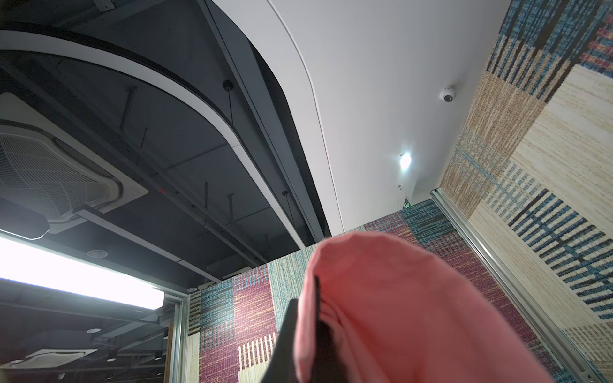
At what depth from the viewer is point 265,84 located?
1.971 meters

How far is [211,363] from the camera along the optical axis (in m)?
0.695

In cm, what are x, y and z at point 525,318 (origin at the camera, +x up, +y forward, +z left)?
(-32.1, 57.0, -58.8)

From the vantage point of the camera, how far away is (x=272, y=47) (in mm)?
1304

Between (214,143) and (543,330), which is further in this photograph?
(214,143)

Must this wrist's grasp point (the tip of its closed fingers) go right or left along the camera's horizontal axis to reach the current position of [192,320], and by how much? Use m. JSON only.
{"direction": "left", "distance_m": 0.399}

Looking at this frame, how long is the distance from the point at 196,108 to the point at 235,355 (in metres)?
1.317

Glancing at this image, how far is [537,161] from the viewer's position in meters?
0.422

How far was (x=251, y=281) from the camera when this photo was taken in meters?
0.796

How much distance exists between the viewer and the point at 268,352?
669 mm

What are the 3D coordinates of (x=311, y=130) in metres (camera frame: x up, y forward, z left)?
(0.467, 1.848, -0.073)

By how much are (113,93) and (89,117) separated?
512 millimetres

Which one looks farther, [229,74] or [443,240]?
[229,74]

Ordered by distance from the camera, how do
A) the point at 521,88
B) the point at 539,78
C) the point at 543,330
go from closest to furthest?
the point at 539,78, the point at 521,88, the point at 543,330

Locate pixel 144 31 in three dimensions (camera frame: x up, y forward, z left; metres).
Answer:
(1.194, 1.745, 1.286)

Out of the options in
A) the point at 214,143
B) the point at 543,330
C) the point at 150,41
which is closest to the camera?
the point at 543,330

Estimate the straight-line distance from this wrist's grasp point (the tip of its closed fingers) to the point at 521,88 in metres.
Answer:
0.548

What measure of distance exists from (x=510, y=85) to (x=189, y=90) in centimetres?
147.8

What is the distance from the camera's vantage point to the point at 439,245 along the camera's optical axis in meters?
0.708

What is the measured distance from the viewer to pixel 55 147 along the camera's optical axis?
146.5 centimetres

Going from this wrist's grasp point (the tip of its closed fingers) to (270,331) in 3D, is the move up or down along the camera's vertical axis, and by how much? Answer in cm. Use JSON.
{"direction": "down", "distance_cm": 38.0}

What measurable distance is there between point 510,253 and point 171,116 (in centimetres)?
273.8

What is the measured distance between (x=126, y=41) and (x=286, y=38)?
4.768 feet

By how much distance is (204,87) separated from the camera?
2.179 meters

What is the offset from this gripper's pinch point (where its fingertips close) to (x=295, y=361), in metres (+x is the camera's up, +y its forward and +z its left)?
(0.005, -0.033, 0.001)

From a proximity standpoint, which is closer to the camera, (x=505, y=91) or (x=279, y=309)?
(x=505, y=91)

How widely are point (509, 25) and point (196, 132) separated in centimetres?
267.3
